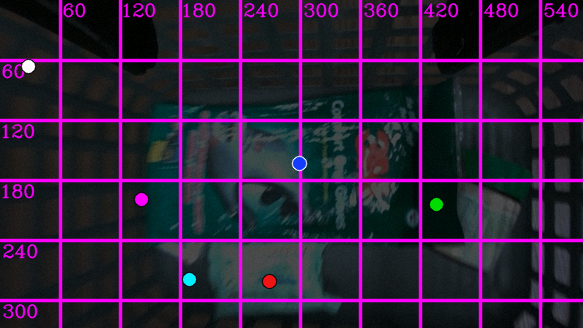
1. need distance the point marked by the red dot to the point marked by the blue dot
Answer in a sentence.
From the point marked by the red dot to the point marked by the blue dot it is 11.5 cm.
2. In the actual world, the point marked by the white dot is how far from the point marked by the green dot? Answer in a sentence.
From the point marked by the white dot to the point marked by the green dot it is 30.0 cm.
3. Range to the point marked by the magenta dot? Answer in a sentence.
In camera coordinates, the point marked by the magenta dot has a depth of 28.3 cm.
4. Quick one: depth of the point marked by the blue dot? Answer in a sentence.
The depth of the point marked by the blue dot is 26.8 cm.
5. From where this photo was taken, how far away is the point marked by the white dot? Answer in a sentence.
In camera coordinates, the point marked by the white dot has a depth of 18.4 cm.
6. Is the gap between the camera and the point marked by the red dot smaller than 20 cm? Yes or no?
No.
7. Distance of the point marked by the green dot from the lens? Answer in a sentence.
Looking through the camera, the point marked by the green dot is about 23.2 cm away.
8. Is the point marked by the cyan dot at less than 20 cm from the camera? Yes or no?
No.
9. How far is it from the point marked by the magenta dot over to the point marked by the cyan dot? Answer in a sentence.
The distance of the point marked by the magenta dot from the point marked by the cyan dot is about 9.4 cm.
